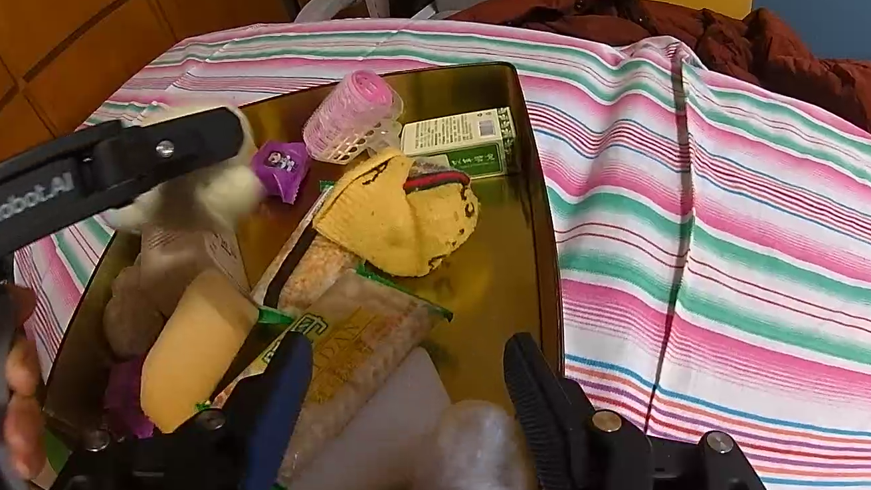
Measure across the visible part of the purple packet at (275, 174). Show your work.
True size ~ 4.2 cm
Edge pixels: (267, 195), (289, 142)
Size in the image = sqrt((289 - 267)**2 + (195 - 142)**2) = 57 px
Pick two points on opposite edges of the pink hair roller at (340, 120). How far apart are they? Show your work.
True size ~ 7.3 cm
Edge pixels: (302, 133), (402, 101)
Size in the image = sqrt((402 - 302)**2 + (133 - 101)**2) = 105 px
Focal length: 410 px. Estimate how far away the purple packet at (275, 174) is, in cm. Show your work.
Distance from the camera = focal length * true size / size in the image = 410 * 4.2 / 57 = 30.2 cm
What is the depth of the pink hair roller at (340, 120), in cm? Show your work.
Distance from the camera = focal length * true size / size in the image = 410 * 7.3 / 105 = 28.5 cm
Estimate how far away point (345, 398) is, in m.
0.147
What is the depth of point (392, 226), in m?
0.199
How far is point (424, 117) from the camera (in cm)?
29.1
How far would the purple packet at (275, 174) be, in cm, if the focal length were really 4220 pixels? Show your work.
Distance from the camera = focal length * true size / size in the image = 4220 * 4.2 / 57 = 310.9 cm
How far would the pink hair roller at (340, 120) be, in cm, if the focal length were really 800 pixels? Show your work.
Distance from the camera = focal length * true size / size in the image = 800 * 7.3 / 105 = 55.6 cm
